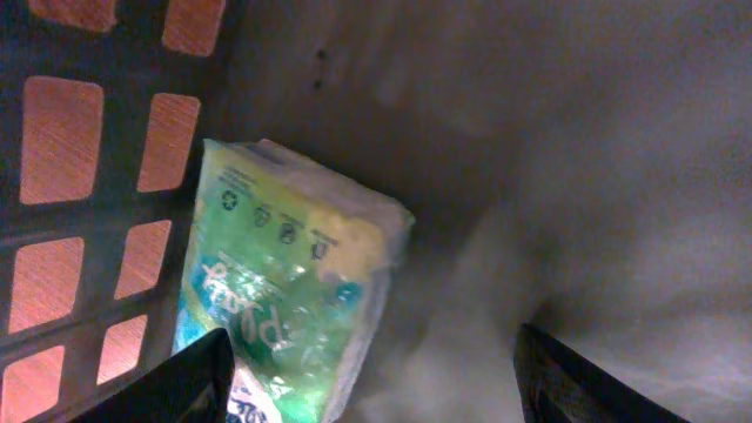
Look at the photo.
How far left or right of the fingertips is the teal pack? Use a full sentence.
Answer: The off-center distance of the teal pack from the gripper centerline is 0.016 m to the left.
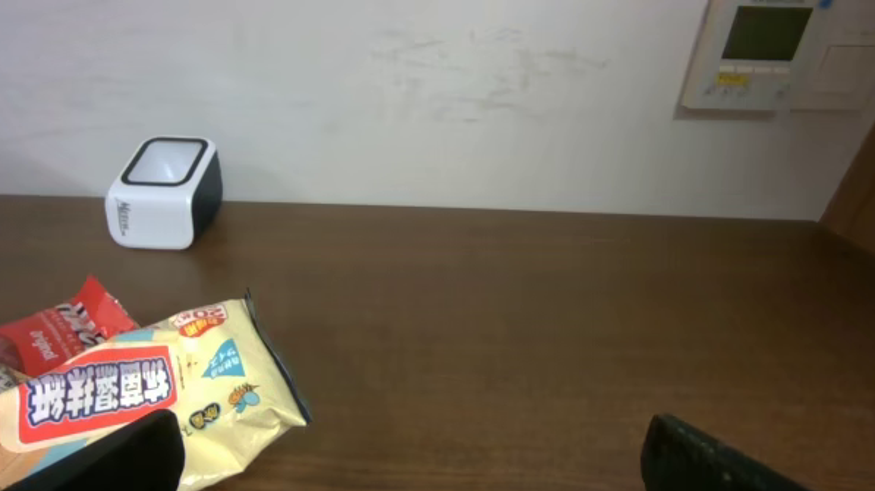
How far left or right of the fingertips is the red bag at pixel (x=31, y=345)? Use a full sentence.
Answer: The off-center distance of the red bag at pixel (x=31, y=345) from the gripper centerline is 0.251 m to the left.
